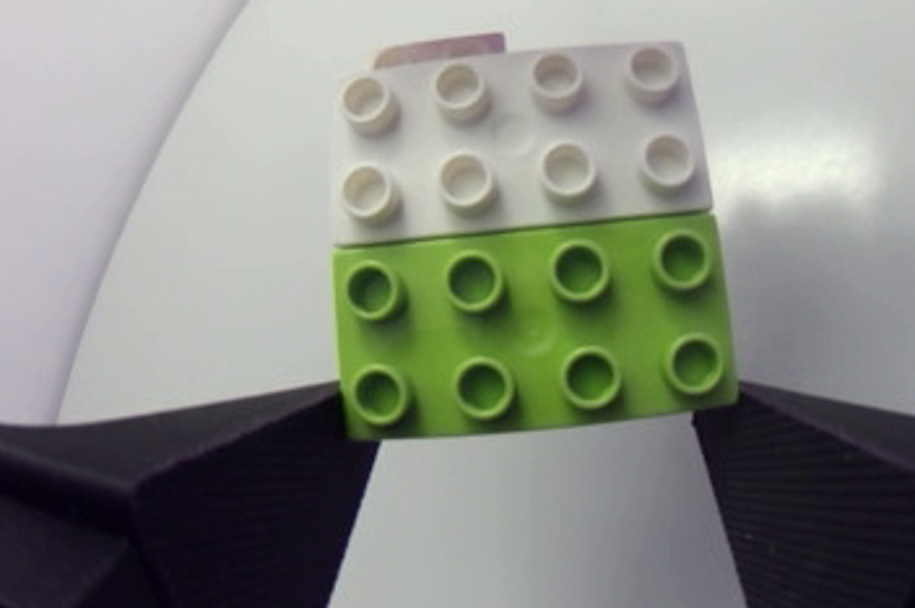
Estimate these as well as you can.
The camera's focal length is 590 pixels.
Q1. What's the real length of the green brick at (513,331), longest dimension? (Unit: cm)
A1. Probably 6.6 centimeters.

